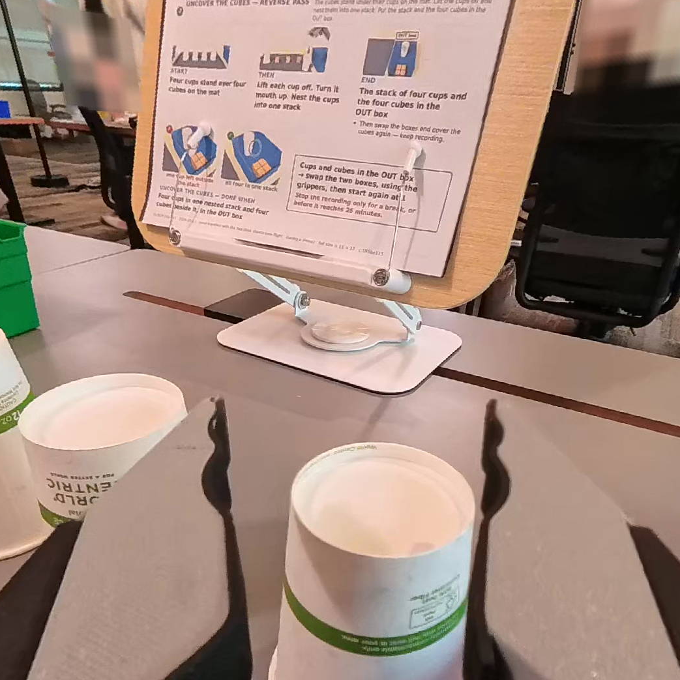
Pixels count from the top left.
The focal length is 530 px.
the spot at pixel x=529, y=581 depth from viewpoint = 0.07 m.
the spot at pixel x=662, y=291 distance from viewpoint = 1.72 m.
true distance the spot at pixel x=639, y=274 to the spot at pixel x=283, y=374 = 1.66 m.
